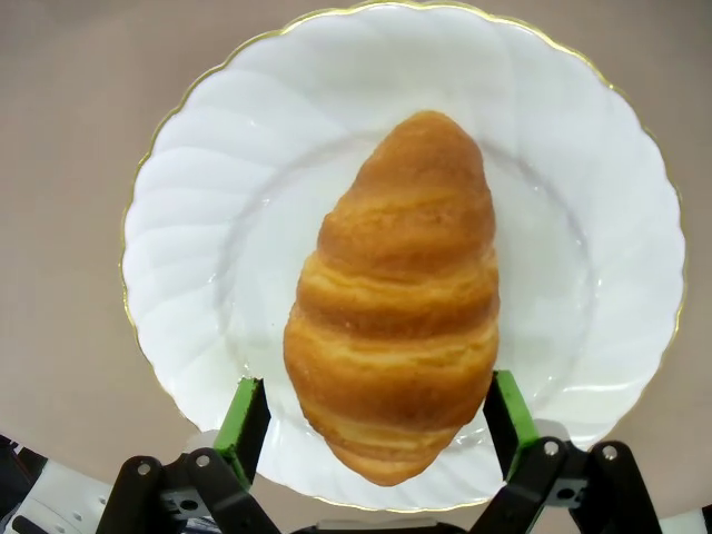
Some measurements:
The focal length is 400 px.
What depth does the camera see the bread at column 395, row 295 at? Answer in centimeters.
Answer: 10.4 cm
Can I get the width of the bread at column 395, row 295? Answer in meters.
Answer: 0.062 m
